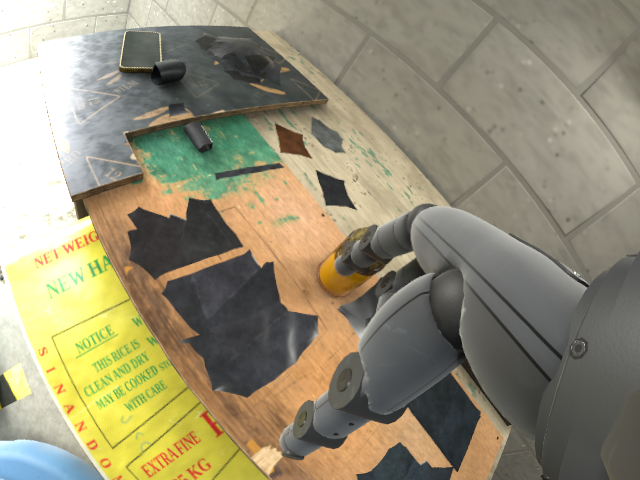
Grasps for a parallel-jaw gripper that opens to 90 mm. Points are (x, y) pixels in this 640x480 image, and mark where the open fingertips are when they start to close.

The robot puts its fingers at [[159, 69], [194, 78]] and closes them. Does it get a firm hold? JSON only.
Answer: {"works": true}

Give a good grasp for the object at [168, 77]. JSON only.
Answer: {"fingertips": [[146, 81], [191, 74]]}

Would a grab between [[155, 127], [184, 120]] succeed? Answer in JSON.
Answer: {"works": false, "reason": "misses"}

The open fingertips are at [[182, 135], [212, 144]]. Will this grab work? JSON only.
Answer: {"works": false, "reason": "slips"}

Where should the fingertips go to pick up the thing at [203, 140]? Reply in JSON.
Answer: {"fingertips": [[183, 142], [210, 136]]}

